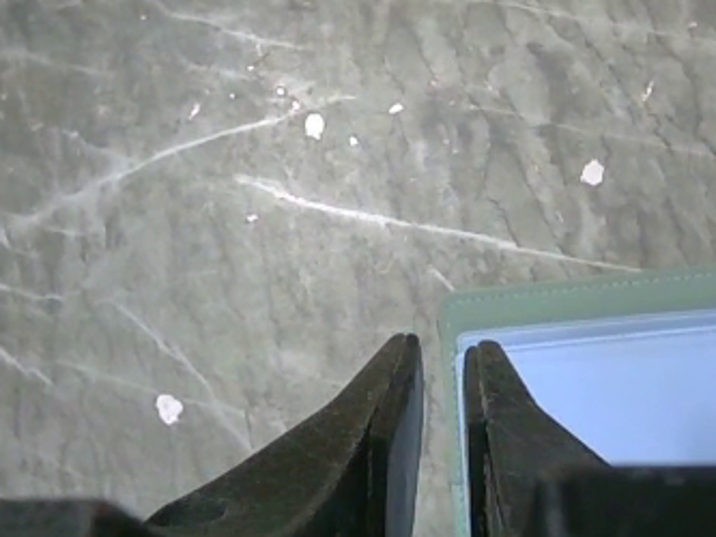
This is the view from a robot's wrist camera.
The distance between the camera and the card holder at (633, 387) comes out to 9.1 inches.
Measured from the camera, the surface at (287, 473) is 3.5 inches away.
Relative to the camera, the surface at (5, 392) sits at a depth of 12.5 inches.
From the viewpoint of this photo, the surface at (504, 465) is 3.4 inches away.
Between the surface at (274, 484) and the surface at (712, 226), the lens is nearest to the surface at (274, 484).
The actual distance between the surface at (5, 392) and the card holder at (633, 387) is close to 8.6 inches.
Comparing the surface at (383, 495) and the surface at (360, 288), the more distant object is the surface at (360, 288).
